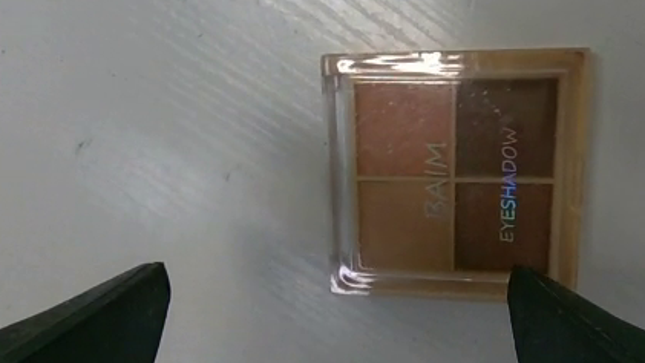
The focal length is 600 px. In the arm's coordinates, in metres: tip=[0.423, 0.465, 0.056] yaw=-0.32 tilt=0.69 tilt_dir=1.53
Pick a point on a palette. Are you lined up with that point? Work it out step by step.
Palette: pixel (458, 146)
Going straight down, the gripper lands at: (358, 249)
Gap right in the picture ≈ 0.028 m
Gap up in the picture ≈ 0.031 m
Picture right, in the arm's axes = (cos(yaw), sin(yaw)) = (cos(-0.32), sin(-0.32)) = (0.949, -0.315)
Picture up, in the arm's axes = (-sin(yaw), cos(yaw)) = (0.315, 0.949)
Move = gap right * picture right + gap up * picture up = 0.028 * (0.949, -0.315) + 0.031 * (0.315, 0.949) = (0.036, 0.021) m
Goal = tip + move = (0.423, 0.465) + (0.036, 0.021) = (0.459, 0.486) m
Distance to move = sqrt(0.036^2 + 0.021^2) = 0.042 m
Lined up (within 0.02 m)? 0.042 >= 0.02, so no
